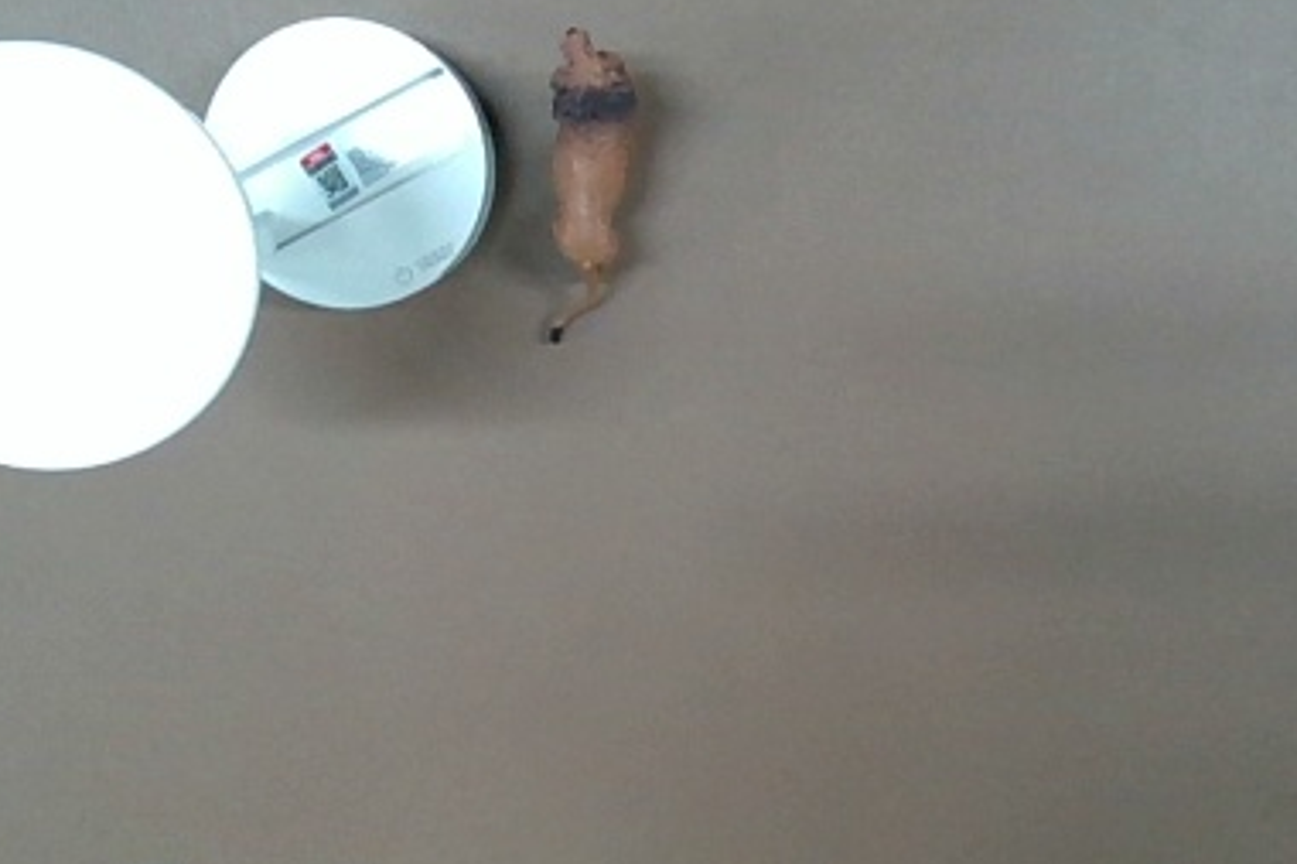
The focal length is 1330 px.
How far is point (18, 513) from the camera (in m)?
0.607
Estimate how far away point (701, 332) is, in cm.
59.5
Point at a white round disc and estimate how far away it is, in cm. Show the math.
Position in the image: (35, 264)
Edges: (35, 42), (35, 466)
Apparent span = 466 - 42 = 424 px
Physical span ≈ 11.7 cm
Depth = focal length * physical span / apparent span = 1330 * 11.7 / 424 = 36.7 cm
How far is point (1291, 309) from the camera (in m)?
0.598
